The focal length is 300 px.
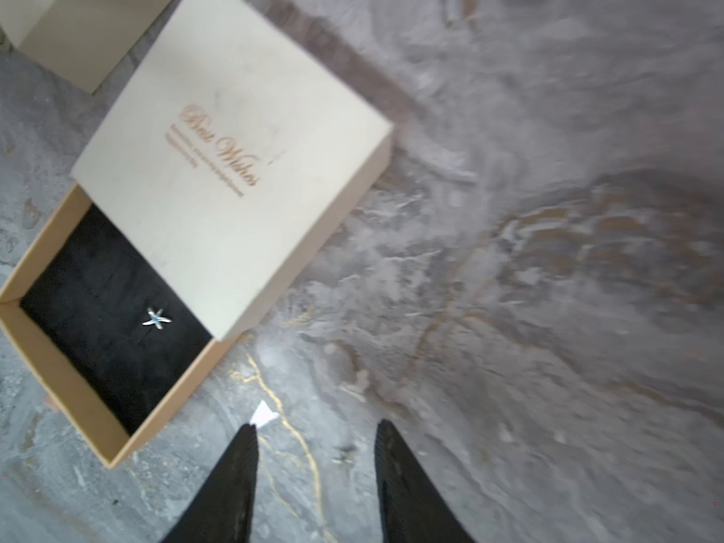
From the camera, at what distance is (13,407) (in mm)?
147

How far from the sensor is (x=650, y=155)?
126mm

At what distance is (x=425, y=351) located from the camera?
0.13 m

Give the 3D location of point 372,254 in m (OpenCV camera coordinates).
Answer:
(0.003, -0.007, 0.133)

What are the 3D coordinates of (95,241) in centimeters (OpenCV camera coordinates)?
(-13.0, -1.3, 13.1)

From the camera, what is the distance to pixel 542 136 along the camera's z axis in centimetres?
12.8

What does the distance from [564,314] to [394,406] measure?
7.4 cm

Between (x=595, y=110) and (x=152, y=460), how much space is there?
0.791 feet

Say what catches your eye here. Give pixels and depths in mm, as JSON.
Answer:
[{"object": "drawer", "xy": [57, 371], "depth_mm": 126}, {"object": "earring", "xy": [157, 318], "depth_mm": 129}]

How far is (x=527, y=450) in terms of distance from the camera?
129mm

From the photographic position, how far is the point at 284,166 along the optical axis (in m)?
0.10

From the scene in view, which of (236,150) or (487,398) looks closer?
(236,150)

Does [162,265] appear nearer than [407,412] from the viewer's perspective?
Yes

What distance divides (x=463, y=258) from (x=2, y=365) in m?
0.25

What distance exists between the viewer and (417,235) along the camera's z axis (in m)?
0.13

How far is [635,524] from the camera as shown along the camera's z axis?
0.417 feet

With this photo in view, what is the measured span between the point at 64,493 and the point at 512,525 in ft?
0.72
